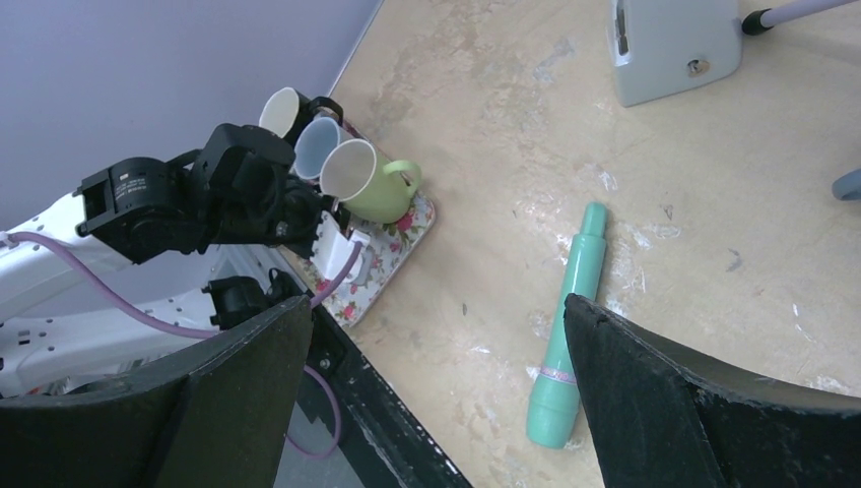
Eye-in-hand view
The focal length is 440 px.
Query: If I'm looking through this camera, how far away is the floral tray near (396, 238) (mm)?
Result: 589 mm or so.
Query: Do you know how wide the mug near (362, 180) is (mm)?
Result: About 78 mm across.
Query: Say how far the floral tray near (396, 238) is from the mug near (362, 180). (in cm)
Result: Straight line: 9.4 cm.
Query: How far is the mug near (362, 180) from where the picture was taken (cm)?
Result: Its depth is about 53.6 cm.
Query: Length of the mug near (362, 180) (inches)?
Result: Maybe 4.5 in.
